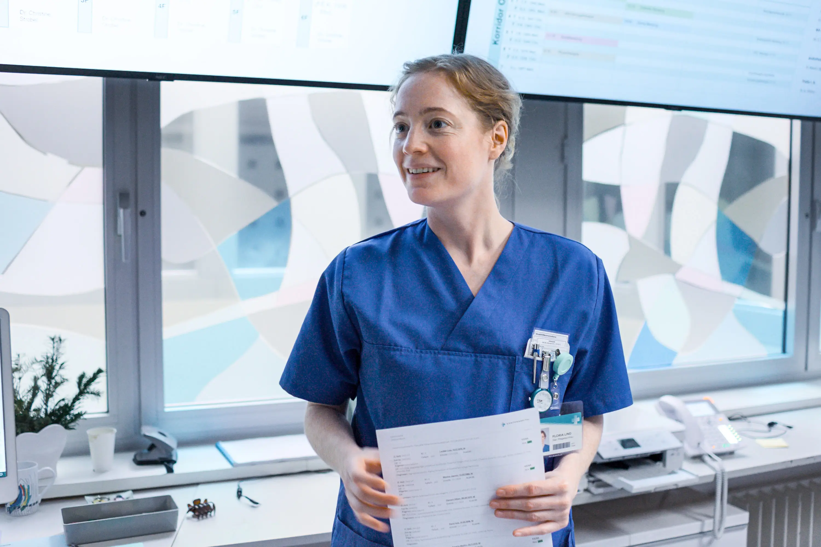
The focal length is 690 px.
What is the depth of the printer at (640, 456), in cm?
185.4
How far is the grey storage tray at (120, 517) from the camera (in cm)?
150.7
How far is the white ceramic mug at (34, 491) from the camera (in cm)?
161.2
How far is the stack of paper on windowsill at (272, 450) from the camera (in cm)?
193.2
